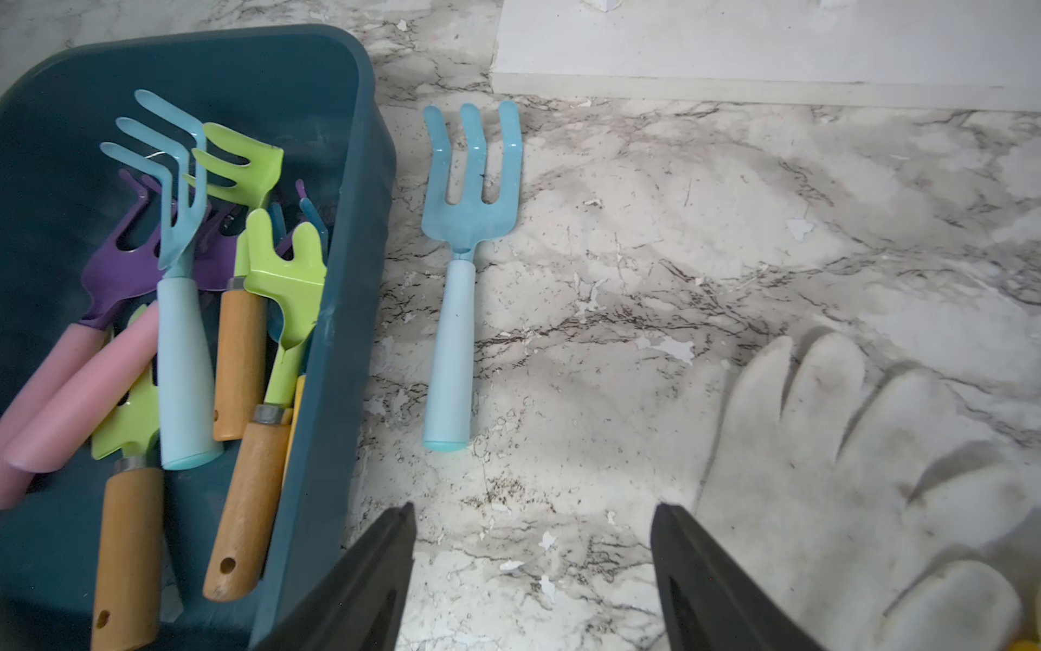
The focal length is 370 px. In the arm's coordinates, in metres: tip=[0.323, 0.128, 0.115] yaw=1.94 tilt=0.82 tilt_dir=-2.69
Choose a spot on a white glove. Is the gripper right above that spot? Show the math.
White glove: pixel (844, 479)
Spot straight below the gripper: (542, 497)
Offset right in the picture ≈ 0.147 m
Offset up in the picture ≈ 0.009 m
Picture right, in the arm's axes = (cos(yaw), sin(yaw)) = (cos(1.94), sin(1.94)) = (-0.361, 0.933)
Picture up, in the arm's axes = (-sin(yaw), cos(yaw)) = (-0.933, -0.361)
Move = offset right × picture right + offset up × picture up = 0.147 × (-0.361, 0.933) + 0.009 × (-0.933, -0.361) = (-0.061, 0.134) m
New position = tip + move = (0.323, 0.128) + (-0.061, 0.134) = (0.262, 0.262) m
Distance to move = √((-0.061)² + 0.134²) = 0.147 m
Lined up (within 0.02 m)? 0.147 ≥ 0.02, so no
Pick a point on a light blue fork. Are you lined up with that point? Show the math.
Light blue fork: pixel (461, 270)
Spot straight below the gripper: (542, 497)
Offset right in the picture ≈ -0.046 m
Offset up in the picture ≈ 0.116 m
Picture right, in the arm's axes = (cos(yaw), sin(yaw)) = (cos(1.94), sin(1.94)) = (-0.361, 0.933)
Picture up, in the arm's axes = (-sin(yaw), cos(yaw)) = (-0.933, -0.361)
Move = offset right × picture right + offset up × picture up = -0.046 × (-0.361, 0.933) + 0.116 × (-0.933, -0.361) = (-0.092, -0.085) m
New position = tip + move = (0.323, 0.128) + (-0.092, -0.085) = (0.231, 0.043) m
Distance to move = √((-0.092)² + (-0.085)²) = 0.125 m
Lined up (within 0.02 m)? 0.125 ≥ 0.02, so no
